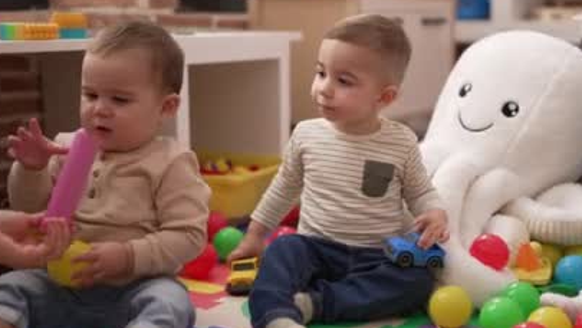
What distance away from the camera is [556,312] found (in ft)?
4.66

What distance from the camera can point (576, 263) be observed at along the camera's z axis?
1.78 metres

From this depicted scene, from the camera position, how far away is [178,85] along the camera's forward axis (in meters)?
1.57

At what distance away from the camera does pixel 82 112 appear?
148 centimetres

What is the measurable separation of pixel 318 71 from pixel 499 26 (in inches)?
116

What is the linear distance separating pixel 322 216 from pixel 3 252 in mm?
711

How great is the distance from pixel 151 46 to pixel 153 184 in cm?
24

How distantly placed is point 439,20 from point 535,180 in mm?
2201

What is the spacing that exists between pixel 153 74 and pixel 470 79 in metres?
0.96

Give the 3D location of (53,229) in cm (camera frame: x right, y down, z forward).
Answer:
(-35, 10, 126)

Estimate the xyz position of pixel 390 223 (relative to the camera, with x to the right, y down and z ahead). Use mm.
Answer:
(204, 123, 1707)

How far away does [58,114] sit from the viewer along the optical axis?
2.51m

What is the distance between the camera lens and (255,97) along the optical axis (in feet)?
9.08

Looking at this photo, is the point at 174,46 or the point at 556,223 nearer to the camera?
the point at 174,46

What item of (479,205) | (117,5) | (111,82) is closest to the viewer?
(111,82)

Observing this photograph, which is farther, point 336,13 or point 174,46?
point 336,13

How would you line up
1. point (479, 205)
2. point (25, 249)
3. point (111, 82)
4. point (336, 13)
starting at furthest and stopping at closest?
point (336, 13) → point (479, 205) → point (111, 82) → point (25, 249)

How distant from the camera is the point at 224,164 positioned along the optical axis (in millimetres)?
2517

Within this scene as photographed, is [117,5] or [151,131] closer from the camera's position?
[151,131]

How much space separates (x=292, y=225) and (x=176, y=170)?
87cm

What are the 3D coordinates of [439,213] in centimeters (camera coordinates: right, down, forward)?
(29, 10, 165)

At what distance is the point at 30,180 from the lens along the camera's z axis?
4.88ft

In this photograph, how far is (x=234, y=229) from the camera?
217cm
